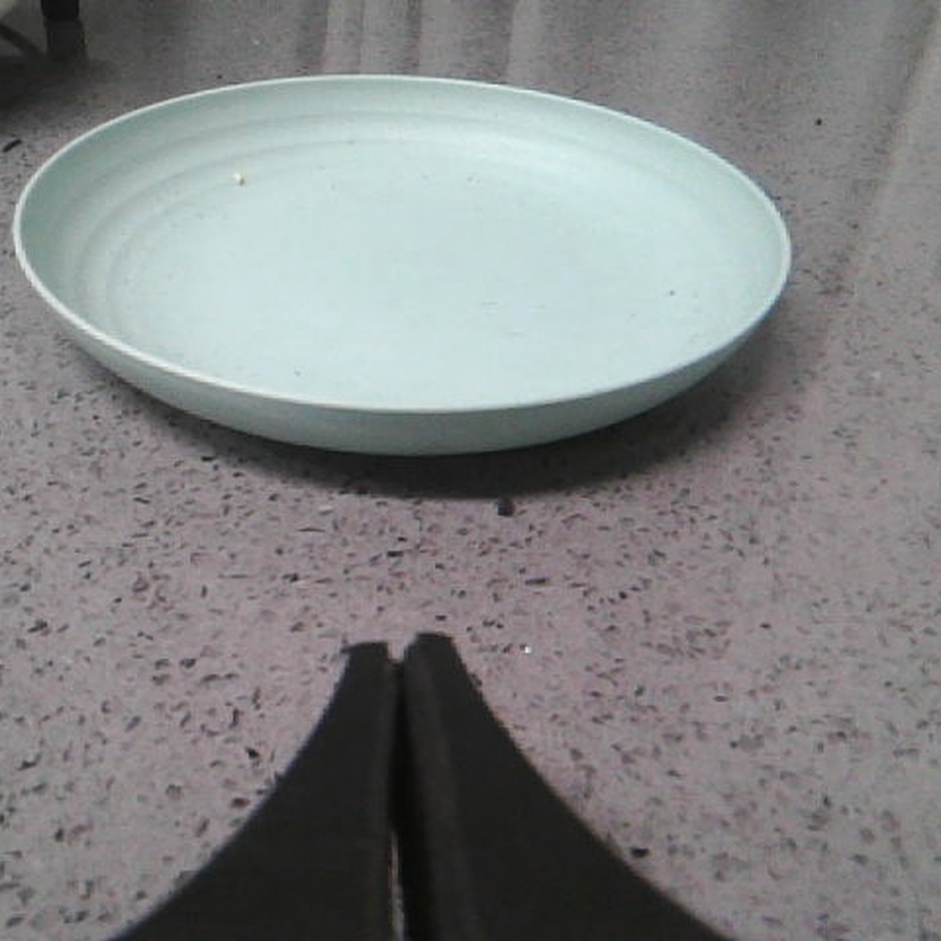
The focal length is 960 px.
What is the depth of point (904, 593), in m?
0.188
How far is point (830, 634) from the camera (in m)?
0.179
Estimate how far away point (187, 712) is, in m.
0.160
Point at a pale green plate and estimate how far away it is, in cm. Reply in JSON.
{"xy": [349, 263], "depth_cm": 28.0}
